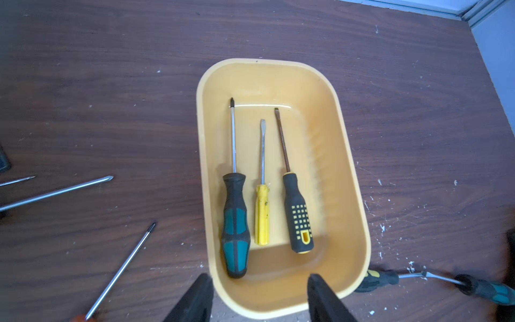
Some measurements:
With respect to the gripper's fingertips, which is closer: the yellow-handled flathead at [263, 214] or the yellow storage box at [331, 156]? The yellow-handled flathead
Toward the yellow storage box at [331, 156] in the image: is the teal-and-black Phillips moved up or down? Up
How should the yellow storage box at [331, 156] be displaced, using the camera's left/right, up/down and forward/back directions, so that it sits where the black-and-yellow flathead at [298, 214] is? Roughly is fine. Left by 5cm, down by 7cm, back by 1cm
